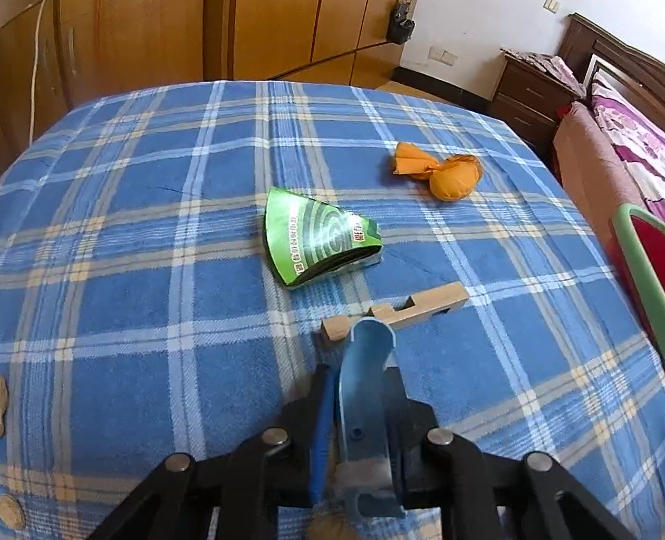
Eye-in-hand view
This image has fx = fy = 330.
Query: Find which of point <337, 131> and point <185, 427> lies farther from the camera.
Result: Point <337, 131> is the farther one.
Query: Find the distance between point <131, 343> and the camera. Report lengths in inches. No need to be exact.
Result: The camera is 5 inches from point <131, 343>.
Query: what depth is point <287, 523> at
Report lengths in inches. No need to be exact.
Result: The camera is 4 inches from point <287, 523>.
Query: Please tell me whether point <416, 202> or point <384, 42> is farther from the camera.
Result: Point <384, 42> sits farther back.
Query: Is point <275, 30> more distant from the camera than 70 inches? Write 1 for yes and 0 for no.
Result: 0
Query: Quick check: how far is point <384, 42> from point <416, 202> (inches)? No need to be exact.
Result: ~67 inches
